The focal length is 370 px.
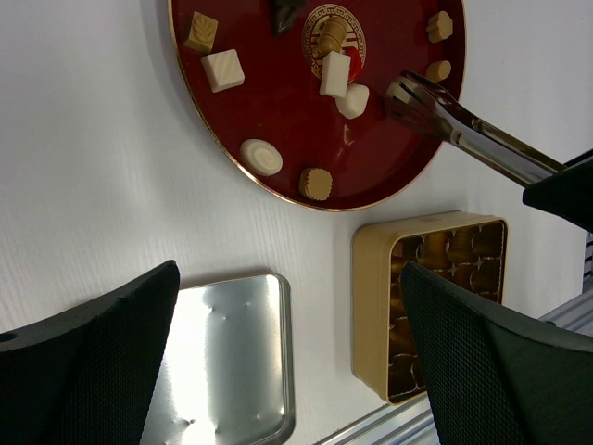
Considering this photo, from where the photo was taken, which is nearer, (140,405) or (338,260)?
(140,405)

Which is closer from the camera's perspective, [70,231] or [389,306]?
[70,231]

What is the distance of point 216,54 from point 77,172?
13.3cm

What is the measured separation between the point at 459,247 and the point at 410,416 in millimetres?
239

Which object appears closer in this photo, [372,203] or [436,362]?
[436,362]

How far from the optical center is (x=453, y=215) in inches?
16.64

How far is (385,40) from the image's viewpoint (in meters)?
0.36

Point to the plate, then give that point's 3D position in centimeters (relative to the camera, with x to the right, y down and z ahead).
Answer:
(279, 111), at (-1.6, -9.8, 31.7)

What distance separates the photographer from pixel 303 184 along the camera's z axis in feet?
1.06

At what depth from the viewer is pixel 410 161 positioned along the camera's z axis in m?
0.39

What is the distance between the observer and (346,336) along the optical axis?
15.66 inches

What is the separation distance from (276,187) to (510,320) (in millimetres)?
246

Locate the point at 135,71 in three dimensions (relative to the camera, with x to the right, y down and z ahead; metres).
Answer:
(-0.117, -0.111, 0.262)

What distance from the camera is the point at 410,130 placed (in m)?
0.35

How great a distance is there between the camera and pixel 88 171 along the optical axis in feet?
0.84

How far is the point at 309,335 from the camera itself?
14.70 inches

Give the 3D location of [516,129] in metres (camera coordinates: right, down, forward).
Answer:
(0.294, -0.128, 0.483)

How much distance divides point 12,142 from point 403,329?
370 millimetres
